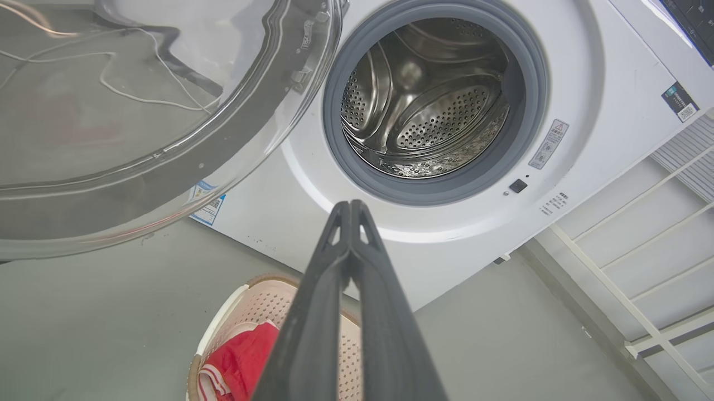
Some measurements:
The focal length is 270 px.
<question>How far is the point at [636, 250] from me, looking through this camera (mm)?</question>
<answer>1469 mm</answer>
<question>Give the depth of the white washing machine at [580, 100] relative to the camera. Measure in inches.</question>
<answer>15.4 in</answer>
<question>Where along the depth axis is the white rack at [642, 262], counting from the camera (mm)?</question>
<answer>1458 mm</answer>
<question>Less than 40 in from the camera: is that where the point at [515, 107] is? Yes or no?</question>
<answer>yes</answer>
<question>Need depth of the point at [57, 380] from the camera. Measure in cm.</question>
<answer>35.0 cm</answer>
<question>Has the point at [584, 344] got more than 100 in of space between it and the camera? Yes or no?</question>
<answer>no</answer>
